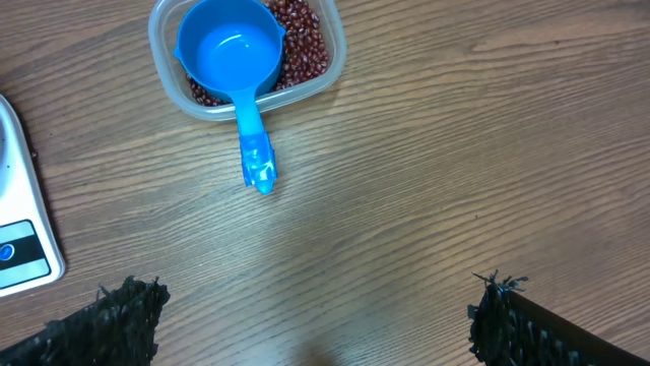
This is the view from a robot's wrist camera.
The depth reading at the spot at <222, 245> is 13.4 inches.
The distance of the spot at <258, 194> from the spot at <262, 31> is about 6.3 inches.
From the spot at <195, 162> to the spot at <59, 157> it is 5.2 inches.
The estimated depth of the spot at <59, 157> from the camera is 12.8 inches.
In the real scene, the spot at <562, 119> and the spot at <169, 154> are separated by 17.9 inches, point to point.
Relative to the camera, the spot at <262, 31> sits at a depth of 12.2 inches.
